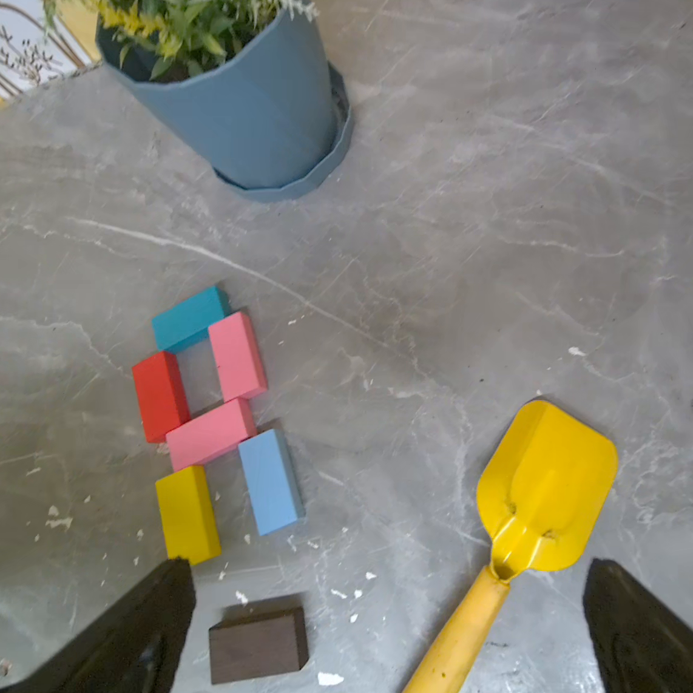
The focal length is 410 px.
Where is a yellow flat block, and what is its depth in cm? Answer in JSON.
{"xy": [189, 513], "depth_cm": 28.7}
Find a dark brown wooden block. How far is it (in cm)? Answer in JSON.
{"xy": [258, 638], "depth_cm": 25.9}
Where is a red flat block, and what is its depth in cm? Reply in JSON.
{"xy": [160, 395], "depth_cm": 31.4}
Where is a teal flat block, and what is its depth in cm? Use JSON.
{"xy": [189, 318], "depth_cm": 32.7}
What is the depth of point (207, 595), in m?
0.28
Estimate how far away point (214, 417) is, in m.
0.30
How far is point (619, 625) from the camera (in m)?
0.08
